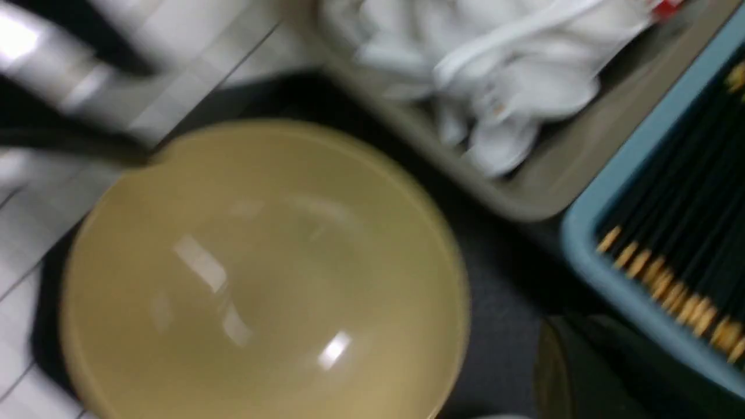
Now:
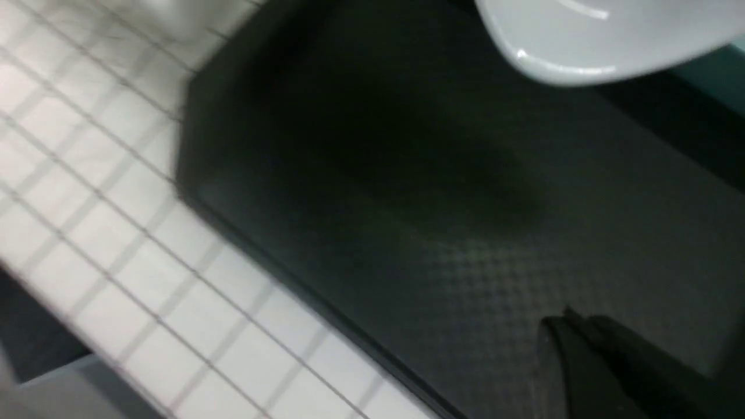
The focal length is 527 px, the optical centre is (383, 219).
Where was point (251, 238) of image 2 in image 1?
out of view
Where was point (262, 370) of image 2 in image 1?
out of view
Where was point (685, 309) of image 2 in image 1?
out of view
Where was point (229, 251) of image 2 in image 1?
out of view
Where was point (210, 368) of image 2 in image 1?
out of view
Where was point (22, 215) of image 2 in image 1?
out of view
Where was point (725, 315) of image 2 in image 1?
out of view
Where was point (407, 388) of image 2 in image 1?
out of view
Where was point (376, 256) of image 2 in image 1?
out of view
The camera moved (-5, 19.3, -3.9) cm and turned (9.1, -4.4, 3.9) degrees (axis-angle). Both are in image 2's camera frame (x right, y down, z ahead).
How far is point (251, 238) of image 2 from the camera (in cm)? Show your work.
Same point in image 1: out of view, so can't triangulate
Estimated depth ~ 38.2 cm
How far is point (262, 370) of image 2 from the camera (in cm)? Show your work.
Same point in image 1: out of view, so can't triangulate
Estimated depth ~ 35.8 cm
